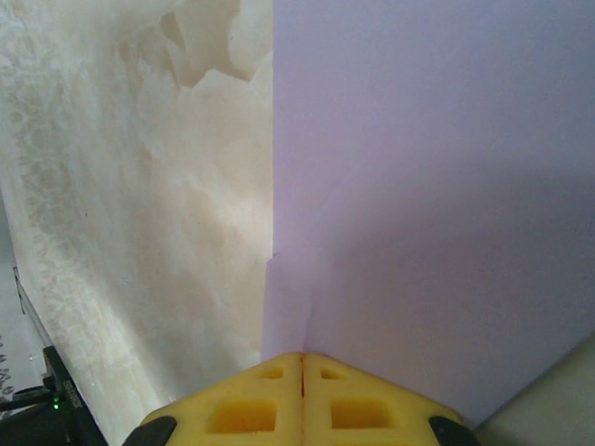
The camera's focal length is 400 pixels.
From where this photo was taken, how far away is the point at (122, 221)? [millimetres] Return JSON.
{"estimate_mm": 175}
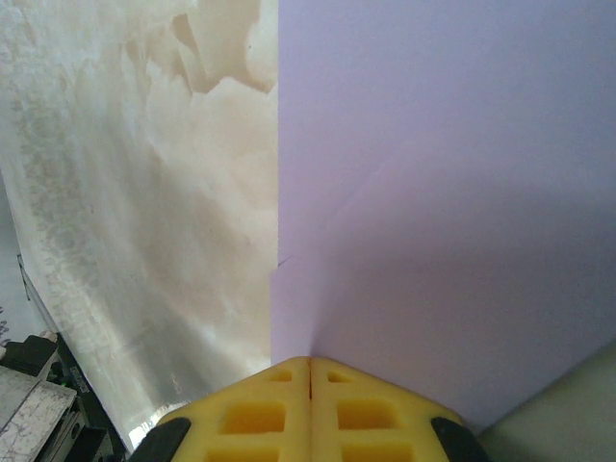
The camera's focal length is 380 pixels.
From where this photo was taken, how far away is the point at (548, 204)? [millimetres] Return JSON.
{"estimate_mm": 50}
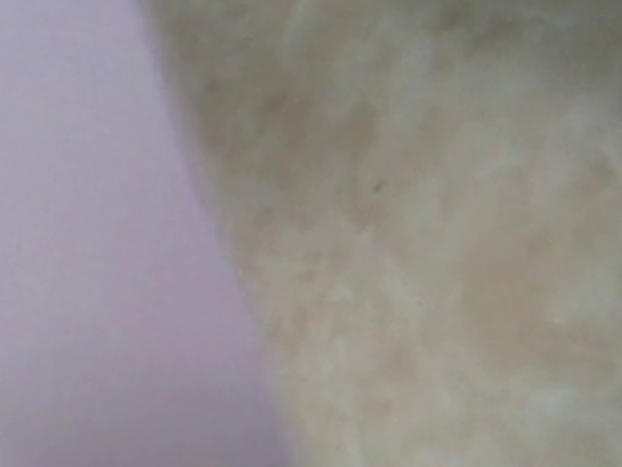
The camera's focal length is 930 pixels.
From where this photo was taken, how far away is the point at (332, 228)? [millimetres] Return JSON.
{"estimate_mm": 364}
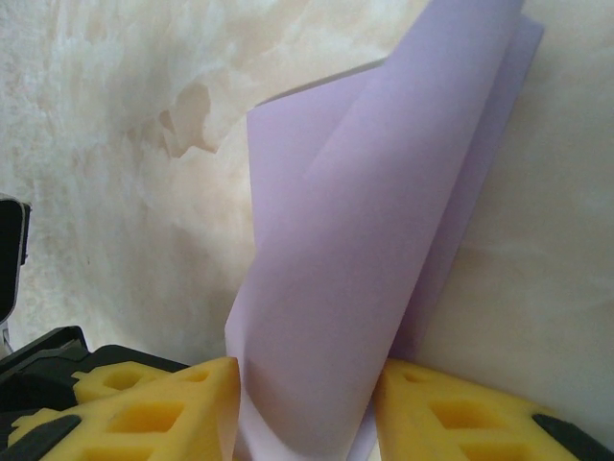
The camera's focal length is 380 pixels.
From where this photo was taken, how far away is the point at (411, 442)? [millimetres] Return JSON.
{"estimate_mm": 67}
